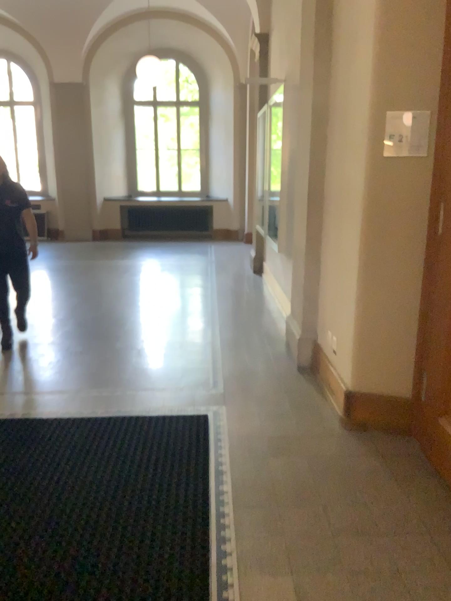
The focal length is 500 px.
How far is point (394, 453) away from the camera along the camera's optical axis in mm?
2678

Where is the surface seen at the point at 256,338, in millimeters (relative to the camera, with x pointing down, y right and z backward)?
(391, 279, -4469)

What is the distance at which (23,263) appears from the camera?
14.5ft

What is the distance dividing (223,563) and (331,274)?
1.87 meters

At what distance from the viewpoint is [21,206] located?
14.1 feet

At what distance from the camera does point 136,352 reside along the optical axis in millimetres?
4152

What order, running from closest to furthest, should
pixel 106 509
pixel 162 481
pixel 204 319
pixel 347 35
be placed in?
pixel 106 509
pixel 162 481
pixel 347 35
pixel 204 319

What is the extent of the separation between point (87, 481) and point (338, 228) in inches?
79.1

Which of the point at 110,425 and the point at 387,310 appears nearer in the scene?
the point at 387,310

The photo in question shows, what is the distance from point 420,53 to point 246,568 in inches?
95.3

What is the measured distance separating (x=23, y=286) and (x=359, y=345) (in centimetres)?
301

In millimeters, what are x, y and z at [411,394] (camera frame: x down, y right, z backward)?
(555, 1030, -2789)

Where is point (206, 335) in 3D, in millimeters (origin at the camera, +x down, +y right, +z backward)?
(375, -160, -4523)

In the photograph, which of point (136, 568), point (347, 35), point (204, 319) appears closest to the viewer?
point (136, 568)

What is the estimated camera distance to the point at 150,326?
4.77 metres

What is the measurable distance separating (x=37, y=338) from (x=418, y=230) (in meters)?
3.31

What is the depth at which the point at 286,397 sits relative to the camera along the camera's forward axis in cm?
335

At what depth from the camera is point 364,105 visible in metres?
2.66

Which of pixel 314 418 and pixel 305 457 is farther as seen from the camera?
pixel 314 418

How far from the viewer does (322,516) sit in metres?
2.18

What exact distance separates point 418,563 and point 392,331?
1201 mm

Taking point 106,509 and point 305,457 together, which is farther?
point 305,457

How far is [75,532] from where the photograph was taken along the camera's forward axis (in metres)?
2.08
